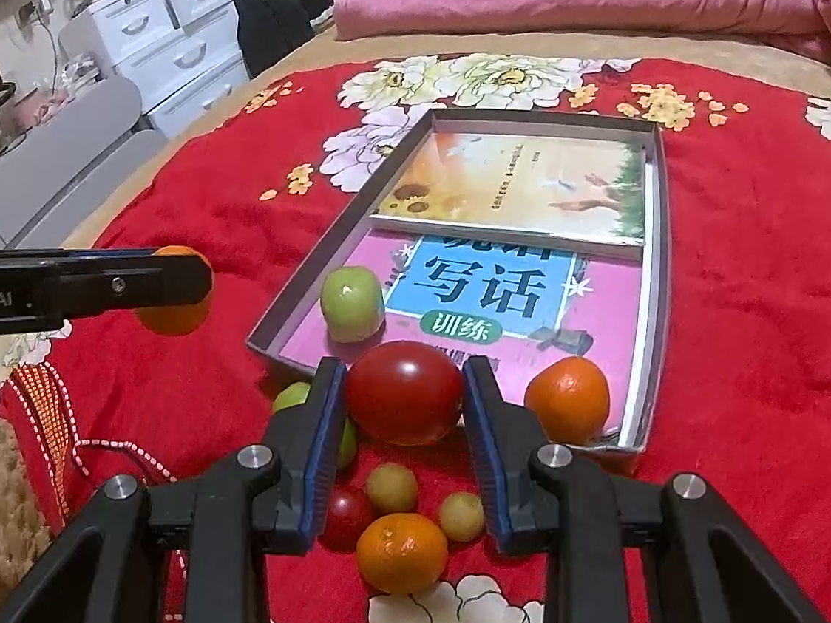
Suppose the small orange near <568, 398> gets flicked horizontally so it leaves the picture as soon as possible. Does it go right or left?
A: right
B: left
A
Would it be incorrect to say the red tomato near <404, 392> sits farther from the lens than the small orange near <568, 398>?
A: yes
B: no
A
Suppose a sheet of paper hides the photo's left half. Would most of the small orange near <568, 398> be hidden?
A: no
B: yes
A
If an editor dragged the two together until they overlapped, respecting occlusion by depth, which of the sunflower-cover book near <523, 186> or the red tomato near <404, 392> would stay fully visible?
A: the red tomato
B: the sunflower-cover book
A
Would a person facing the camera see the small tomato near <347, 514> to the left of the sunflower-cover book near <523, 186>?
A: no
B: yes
A
